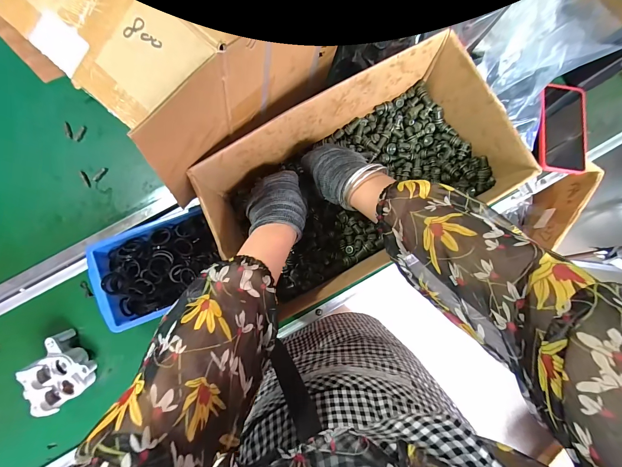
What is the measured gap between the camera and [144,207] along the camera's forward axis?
0.496 metres

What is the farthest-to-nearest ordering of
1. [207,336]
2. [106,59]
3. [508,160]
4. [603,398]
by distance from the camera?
1. [508,160]
2. [106,59]
3. [207,336]
4. [603,398]

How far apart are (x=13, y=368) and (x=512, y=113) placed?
3.032 feet

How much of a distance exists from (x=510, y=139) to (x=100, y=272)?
60.5 cm

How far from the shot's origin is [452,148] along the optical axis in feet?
1.468

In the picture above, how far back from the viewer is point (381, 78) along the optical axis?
395 mm

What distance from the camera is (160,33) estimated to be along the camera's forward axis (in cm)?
26.9

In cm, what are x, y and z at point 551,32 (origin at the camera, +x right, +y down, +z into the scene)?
(36.0, -30.1, 43.7)

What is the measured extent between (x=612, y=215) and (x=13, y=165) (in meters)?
2.083

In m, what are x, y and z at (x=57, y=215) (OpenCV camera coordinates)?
(-0.425, -0.029, 0.490)

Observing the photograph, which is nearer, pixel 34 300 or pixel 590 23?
pixel 590 23

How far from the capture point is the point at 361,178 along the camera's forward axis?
0.331 metres

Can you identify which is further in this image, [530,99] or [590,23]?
[530,99]

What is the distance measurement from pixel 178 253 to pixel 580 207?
100.0 cm

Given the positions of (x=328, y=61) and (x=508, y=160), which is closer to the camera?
(x=508, y=160)

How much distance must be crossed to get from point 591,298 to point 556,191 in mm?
896

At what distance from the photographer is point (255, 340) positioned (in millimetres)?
258

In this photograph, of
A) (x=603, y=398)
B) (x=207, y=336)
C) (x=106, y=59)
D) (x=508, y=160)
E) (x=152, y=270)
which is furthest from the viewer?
(x=152, y=270)

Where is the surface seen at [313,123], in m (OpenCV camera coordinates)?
(0.004, -0.155, 0.411)

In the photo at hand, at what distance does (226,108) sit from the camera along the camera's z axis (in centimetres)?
33.8

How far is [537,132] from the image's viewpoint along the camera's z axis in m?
0.511

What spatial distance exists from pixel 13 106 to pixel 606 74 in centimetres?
102.5

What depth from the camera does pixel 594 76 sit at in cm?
51.3
